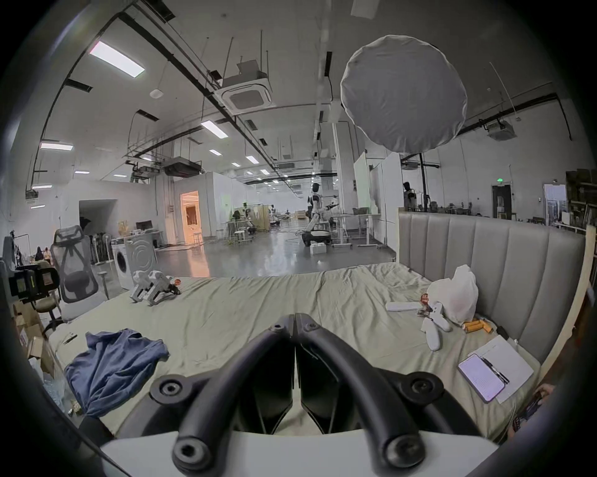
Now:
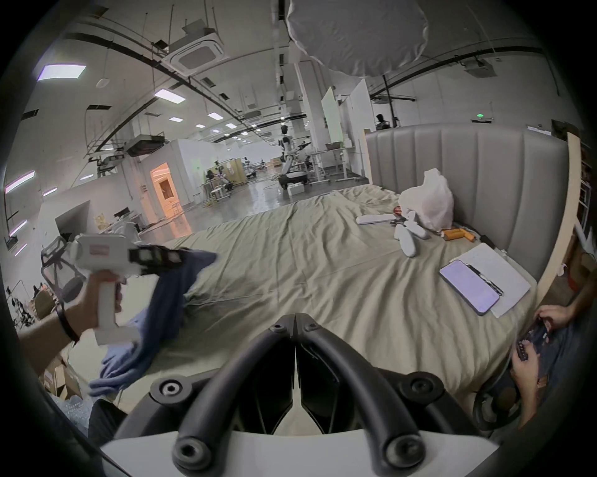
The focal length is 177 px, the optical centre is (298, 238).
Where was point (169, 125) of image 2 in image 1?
[207, 156]
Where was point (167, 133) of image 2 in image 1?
[204, 163]
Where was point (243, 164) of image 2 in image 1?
[269, 211]
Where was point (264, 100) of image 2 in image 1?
[299, 153]
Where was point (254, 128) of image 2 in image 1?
[285, 178]
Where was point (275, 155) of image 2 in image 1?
[300, 208]
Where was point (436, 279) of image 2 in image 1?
[454, 372]
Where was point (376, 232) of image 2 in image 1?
[404, 322]
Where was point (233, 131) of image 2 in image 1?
[265, 177]
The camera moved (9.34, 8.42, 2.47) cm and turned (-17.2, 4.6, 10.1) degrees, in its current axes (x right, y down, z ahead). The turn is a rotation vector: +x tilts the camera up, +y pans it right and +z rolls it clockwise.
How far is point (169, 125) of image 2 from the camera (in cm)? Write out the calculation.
Same point in image 1: (207, 156)
Lens distortion: too large to triangulate
Depth by eye ≈ 512.6 cm
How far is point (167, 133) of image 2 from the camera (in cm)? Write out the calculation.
Same point in image 1: (204, 163)
Lens distortion: too large to triangulate
Depth by eye ≈ 521.8 cm
